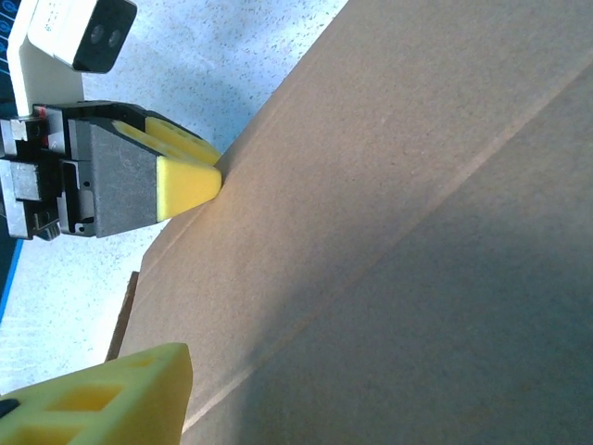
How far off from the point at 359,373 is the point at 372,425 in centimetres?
1.1

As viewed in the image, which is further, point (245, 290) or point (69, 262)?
point (69, 262)

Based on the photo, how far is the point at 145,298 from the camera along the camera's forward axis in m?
0.224

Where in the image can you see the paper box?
[417,233]

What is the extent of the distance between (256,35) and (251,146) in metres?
0.175

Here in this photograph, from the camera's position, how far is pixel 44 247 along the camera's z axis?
0.532 metres

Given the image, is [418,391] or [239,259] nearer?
[418,391]

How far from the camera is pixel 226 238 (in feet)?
0.542

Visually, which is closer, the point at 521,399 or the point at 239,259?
the point at 521,399

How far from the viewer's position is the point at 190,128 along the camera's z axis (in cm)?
34.4

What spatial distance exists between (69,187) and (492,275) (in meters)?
0.197

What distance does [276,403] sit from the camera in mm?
101

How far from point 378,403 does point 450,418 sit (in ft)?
0.054

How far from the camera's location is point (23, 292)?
0.551 m

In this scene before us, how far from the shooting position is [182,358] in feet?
0.290

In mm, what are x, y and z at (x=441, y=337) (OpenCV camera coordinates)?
(28, 21, 69)

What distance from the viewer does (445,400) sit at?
0.211 feet

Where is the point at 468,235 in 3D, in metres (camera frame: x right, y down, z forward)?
(0.034, 0.002, 0.072)
